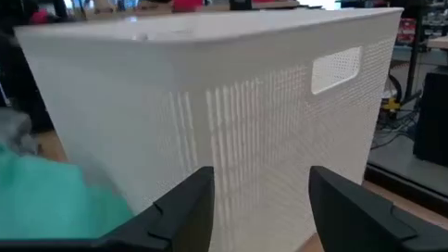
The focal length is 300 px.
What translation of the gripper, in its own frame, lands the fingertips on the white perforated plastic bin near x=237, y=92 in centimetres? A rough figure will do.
1 centimeter left; 2 centimeters up; 6 centimeters forward
